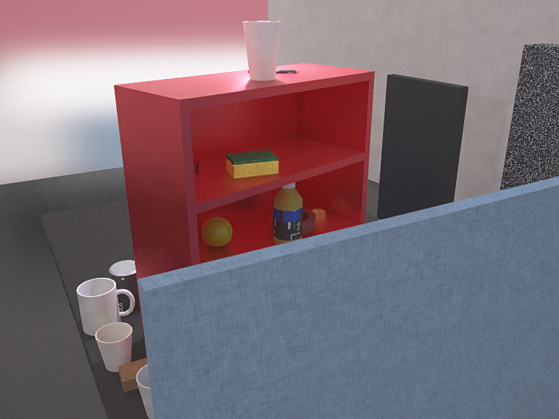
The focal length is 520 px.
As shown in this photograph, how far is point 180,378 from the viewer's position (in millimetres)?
421

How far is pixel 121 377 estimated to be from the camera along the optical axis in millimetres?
987

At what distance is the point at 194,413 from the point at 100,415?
6.543 ft

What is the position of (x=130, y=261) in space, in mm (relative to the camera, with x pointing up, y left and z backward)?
(-125, 358, -1247)

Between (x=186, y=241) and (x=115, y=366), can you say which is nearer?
(x=186, y=241)

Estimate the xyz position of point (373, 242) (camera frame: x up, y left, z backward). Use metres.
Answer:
(-0.030, -0.086, -0.477)

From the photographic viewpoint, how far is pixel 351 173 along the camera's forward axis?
1215 millimetres

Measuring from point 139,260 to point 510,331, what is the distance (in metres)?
0.705

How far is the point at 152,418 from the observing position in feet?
3.012

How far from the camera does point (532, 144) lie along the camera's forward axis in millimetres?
2537

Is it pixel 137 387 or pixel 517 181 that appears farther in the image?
pixel 517 181

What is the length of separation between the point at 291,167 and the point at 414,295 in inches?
22.73

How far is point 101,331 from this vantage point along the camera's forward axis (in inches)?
41.34

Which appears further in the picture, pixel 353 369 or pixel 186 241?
pixel 186 241

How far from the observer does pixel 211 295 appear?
16.09 inches

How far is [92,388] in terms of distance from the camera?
91.83 inches

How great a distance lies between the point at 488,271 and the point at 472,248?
0.157 feet
